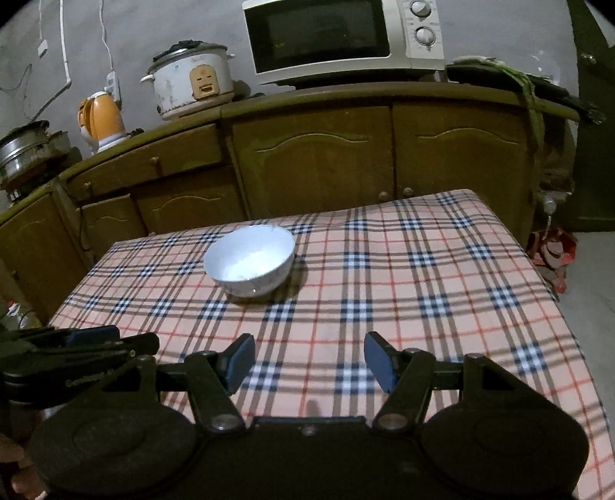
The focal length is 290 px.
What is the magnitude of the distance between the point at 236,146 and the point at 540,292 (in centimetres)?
66.6

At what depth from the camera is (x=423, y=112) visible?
0.500m

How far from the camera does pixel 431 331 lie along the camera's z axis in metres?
0.302

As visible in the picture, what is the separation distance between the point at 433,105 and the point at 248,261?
0.485 m

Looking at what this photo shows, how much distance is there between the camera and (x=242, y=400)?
0.270 metres

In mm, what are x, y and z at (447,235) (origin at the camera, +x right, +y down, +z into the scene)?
(233, -58, 439)

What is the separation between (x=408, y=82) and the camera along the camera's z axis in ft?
1.543

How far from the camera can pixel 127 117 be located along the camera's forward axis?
102.8 cm

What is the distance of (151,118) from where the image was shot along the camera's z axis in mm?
1032

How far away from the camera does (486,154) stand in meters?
0.516

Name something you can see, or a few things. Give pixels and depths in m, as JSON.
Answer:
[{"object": "rice cooker", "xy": [191, 82], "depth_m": 0.655}, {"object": "plaid tablecloth", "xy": [441, 292], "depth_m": 0.345}, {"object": "microwave", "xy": [341, 37], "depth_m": 0.484}, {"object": "orange kettle", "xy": [102, 119], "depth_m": 0.708}, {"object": "white bowl", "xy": [250, 265], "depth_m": 0.422}]

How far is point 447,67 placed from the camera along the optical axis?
610mm

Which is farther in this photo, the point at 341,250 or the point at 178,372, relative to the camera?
the point at 341,250

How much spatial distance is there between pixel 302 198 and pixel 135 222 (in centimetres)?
55.2

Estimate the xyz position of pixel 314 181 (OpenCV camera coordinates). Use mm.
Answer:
(13, -205, 642)

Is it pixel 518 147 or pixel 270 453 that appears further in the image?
pixel 518 147

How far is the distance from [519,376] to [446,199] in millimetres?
422

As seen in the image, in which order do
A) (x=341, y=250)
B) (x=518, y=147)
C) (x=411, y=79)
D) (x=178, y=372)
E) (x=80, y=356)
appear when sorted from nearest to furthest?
(x=178, y=372)
(x=80, y=356)
(x=341, y=250)
(x=518, y=147)
(x=411, y=79)
